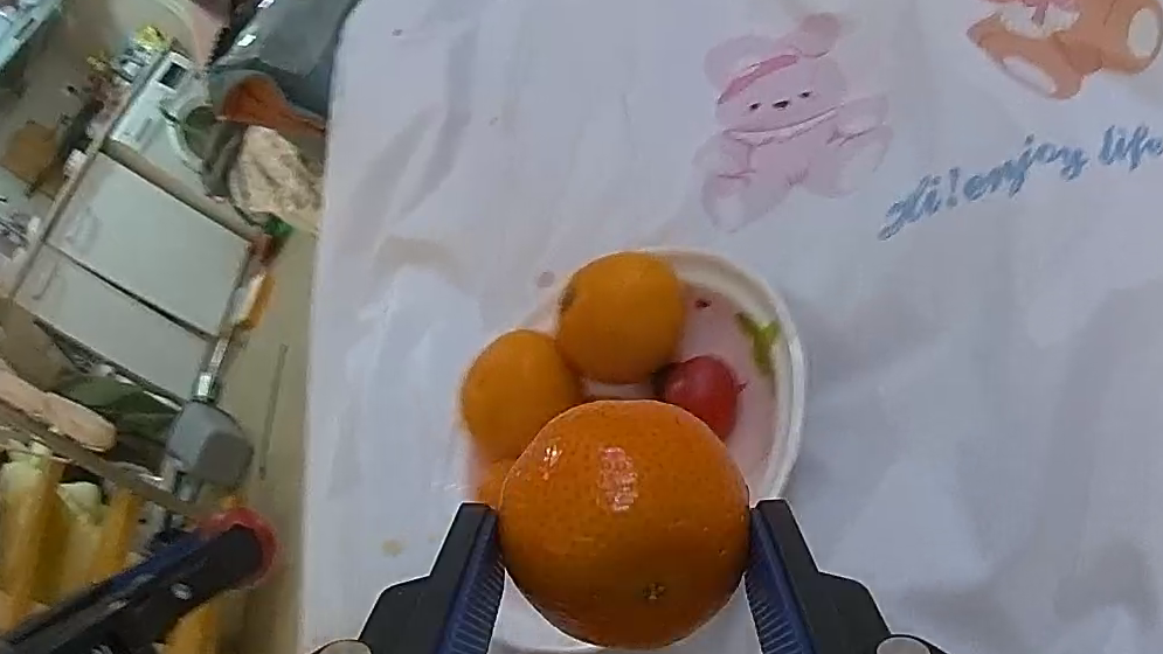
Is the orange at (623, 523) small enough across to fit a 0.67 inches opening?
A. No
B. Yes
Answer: A
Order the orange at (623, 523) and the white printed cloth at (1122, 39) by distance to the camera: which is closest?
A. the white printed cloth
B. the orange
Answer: B
